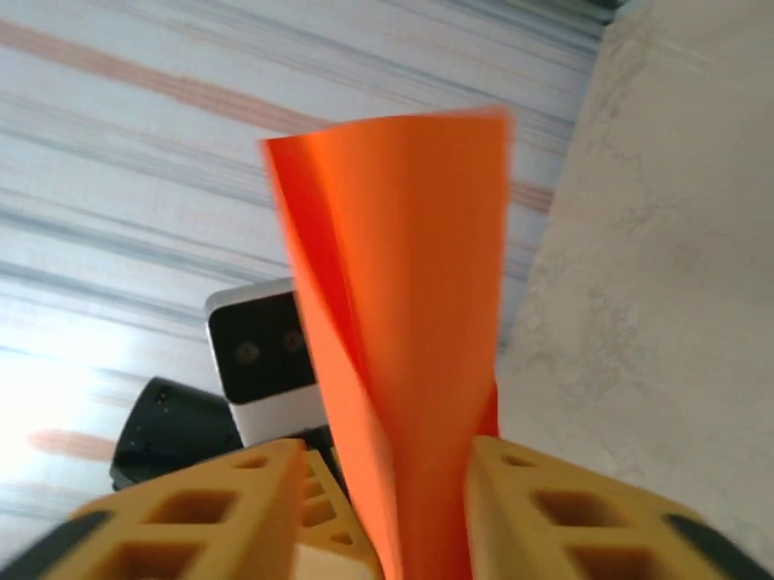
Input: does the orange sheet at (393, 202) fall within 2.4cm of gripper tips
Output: no
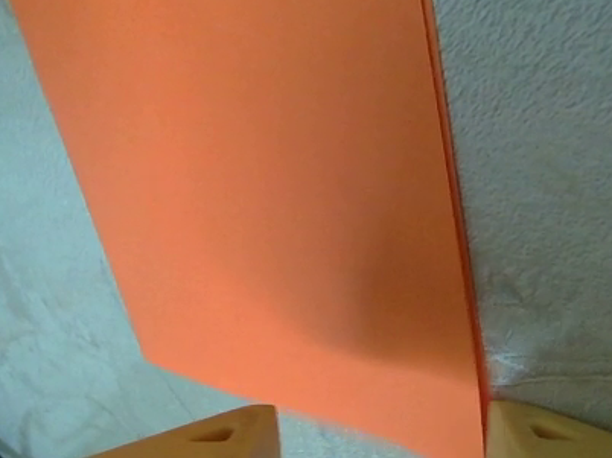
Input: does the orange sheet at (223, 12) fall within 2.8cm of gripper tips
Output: no
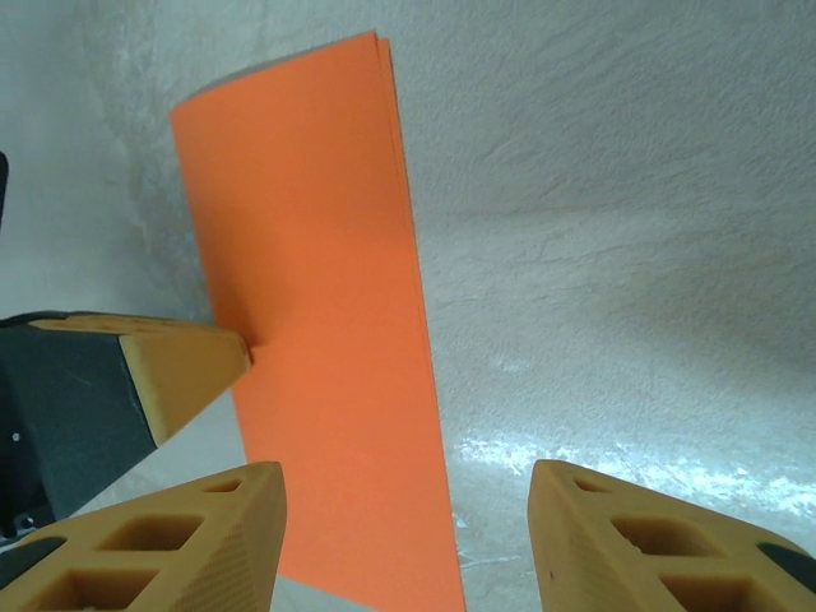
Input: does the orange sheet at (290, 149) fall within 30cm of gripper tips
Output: yes
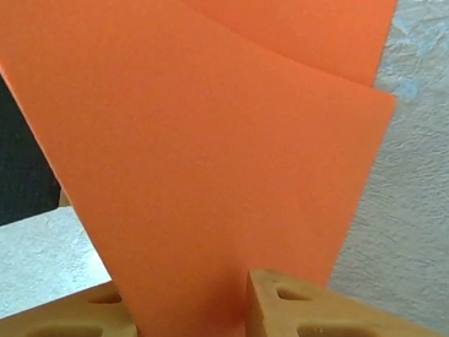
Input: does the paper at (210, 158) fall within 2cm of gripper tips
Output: no
